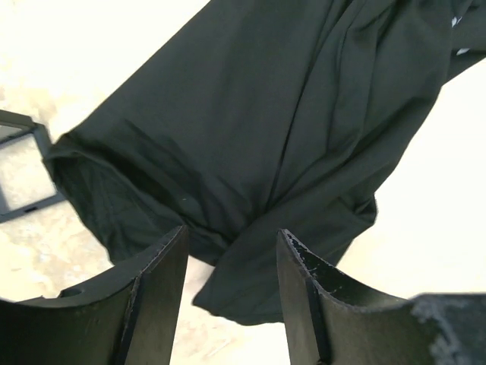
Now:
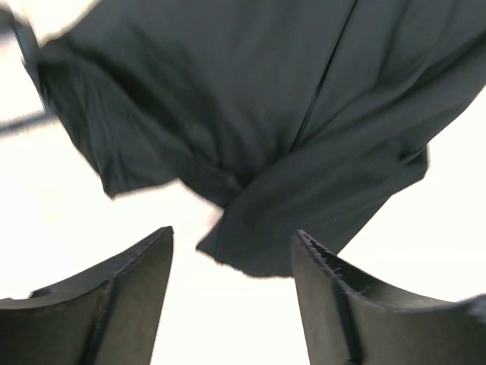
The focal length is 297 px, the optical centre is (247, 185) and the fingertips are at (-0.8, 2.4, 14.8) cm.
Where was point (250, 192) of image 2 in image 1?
[235, 249]
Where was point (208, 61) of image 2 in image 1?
[192, 148]
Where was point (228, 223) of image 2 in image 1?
[219, 277]
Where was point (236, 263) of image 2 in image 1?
[229, 313]
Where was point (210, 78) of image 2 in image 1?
[194, 160]
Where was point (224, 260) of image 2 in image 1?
[218, 312]
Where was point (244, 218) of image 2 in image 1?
[233, 270]
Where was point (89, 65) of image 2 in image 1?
[94, 155]
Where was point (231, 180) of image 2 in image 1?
[219, 240]
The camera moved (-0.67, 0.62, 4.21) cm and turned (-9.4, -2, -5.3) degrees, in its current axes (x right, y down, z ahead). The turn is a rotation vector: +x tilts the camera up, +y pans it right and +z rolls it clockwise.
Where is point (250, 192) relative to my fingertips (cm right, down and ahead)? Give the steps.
Match in image 1: (235, 249)
Lens distortion: small
Without the rotation = (235, 249) rotated by (9.4, 2, 5.3) degrees = (242, 198)
Disparity in x = 242 - 250 = -8 px, too small to triangulate
Depth by eye ~ 20.0 cm
Right of the camera = (x - centre x) * depth / focal length = (250 - 247) * 20.0 / 297 = 0.2 cm
Down from the camera = (y - centre y) * depth / focal length = (192 - 185) * 20.0 / 297 = 0.5 cm
Offset = (right, down, depth) - fingertips = (0.2, 0.5, 20.0) - (-0.8, 2.4, 14.8) = (1.0, -1.9, 5.2) cm
Between the fingers? no
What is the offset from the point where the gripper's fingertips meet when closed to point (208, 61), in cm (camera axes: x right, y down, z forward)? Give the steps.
Match in image 1: (192, 148)
Lens distortion: small
Without the rotation = (192, 148) rotated by (9.4, 2, 5.3) degrees = (207, 93)
Disparity in y = 93 - 61 = 32 px
Pixels from centre = 93 - 185 = -92 px
Depth = (focal length * move down - pixels from centre * move ahead) / disparity = (297 * 0.62 - (-92) * 4.21) / 32 = (184.14 - (-387.32)) / 32 = 571.46 / 32 = 17.9 cm
Right of the camera = (x - centre x) * depth / focal length = (208 - 247) * 17.9 / 297 = -2.4 cm
Down from the camera = (y - centre y) * depth / focal length = (61 - 185) * 17.9 / 297 = -7.5 cm
Offset = (right, down, depth) - fingertips = (-2.4, -7.5, 17.9) - (-0.8, 2.4, 14.8) = (-1.6, -9.9, 3.1) cm
Between the fingers? no
